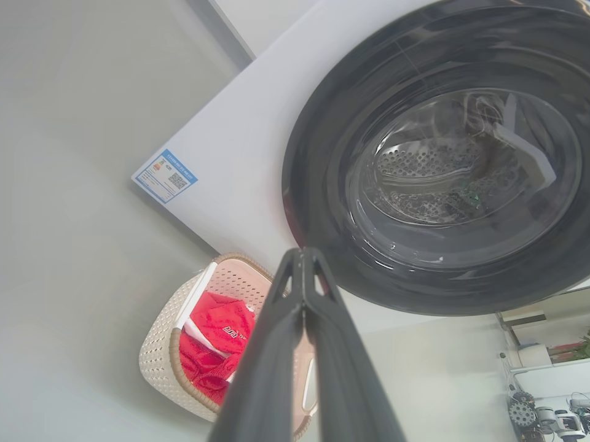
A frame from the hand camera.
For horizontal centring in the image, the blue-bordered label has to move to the right.
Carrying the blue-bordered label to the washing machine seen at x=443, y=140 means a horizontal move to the right in the frame.
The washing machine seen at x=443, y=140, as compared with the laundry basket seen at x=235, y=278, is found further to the right in the image.
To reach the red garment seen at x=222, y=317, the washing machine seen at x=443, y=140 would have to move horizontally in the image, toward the left.
